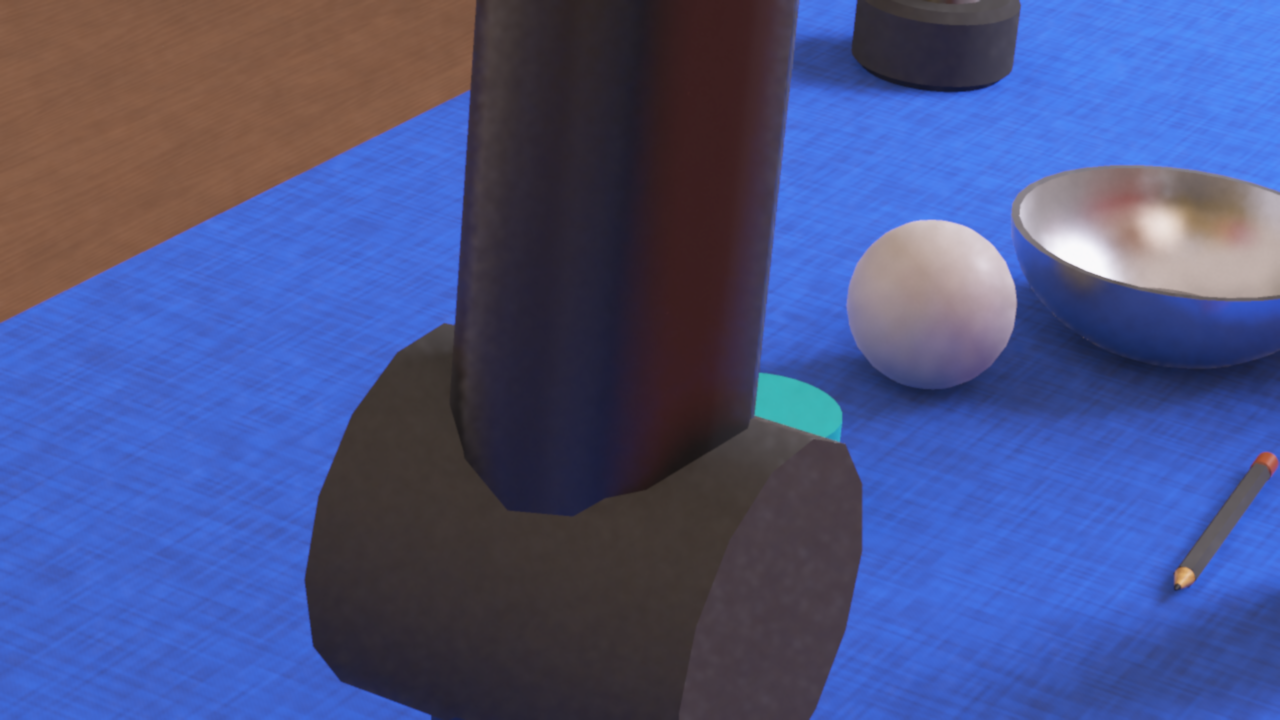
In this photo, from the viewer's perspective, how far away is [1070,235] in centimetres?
122.0

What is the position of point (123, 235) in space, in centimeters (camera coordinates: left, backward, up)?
(43.1, -281.7, 10.4)

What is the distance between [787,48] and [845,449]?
0.342 ft

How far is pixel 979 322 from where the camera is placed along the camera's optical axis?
1110 mm

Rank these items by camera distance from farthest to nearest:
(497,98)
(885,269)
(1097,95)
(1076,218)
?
1. (1097,95)
2. (1076,218)
3. (885,269)
4. (497,98)

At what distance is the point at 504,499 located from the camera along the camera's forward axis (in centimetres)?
75.0

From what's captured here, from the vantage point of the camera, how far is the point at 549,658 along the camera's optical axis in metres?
0.745

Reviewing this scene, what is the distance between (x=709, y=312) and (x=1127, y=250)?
0.524 metres

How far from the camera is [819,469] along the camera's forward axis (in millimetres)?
765

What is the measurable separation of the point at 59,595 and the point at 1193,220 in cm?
46.8

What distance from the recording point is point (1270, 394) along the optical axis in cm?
115.8

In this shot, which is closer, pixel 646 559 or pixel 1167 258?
pixel 646 559

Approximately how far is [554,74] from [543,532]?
0.346ft

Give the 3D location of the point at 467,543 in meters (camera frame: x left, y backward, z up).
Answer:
(0.038, -0.751, -0.041)

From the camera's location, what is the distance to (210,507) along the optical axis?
1024 millimetres

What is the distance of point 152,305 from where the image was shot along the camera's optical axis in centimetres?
115.2

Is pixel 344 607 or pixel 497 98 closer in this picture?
pixel 497 98
